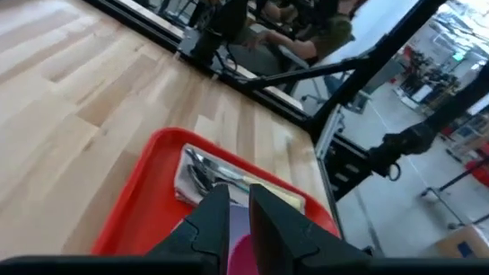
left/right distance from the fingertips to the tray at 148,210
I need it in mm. left: 94
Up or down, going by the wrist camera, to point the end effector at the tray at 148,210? down
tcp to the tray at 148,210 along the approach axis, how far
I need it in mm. 216
